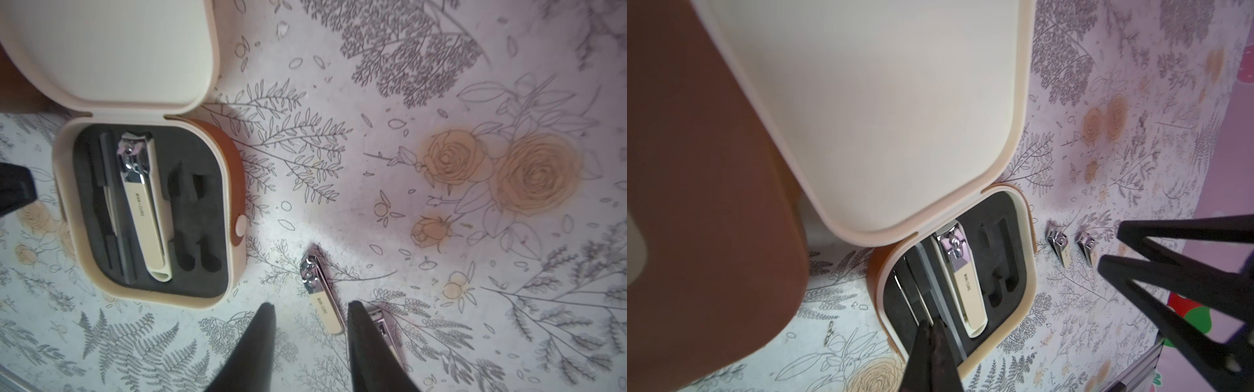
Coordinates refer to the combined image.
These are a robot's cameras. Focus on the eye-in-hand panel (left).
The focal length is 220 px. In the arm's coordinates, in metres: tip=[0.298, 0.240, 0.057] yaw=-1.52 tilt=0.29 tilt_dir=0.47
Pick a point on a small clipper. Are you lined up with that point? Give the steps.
Small clipper: pixel (320, 298)
Where the gripper would land: (319, 273)
Offset right in the image ≈ 0.001 m
Offset up in the image ≈ -0.016 m
Image right, in the arm's axes = (cos(yaw), sin(yaw)) = (cos(-1.52), sin(-1.52)) = (0.051, -0.999)
Image up, in the arm's axes = (-sin(yaw), cos(yaw)) = (0.999, 0.051)
Move = offset right × image right + offset up × image up = 0.001 × (0.051, -0.999) + (-0.016) × (0.999, 0.051) = (-0.016, -0.002) m
New position = tip + move = (0.298, 0.240) + (-0.016, -0.002) = (0.282, 0.238) m
Distance to move = √((-0.016)² + (-0.002)²) = 0.016 m
Lined up (within 0.02 m)? 0.016 < 0.02, so yes
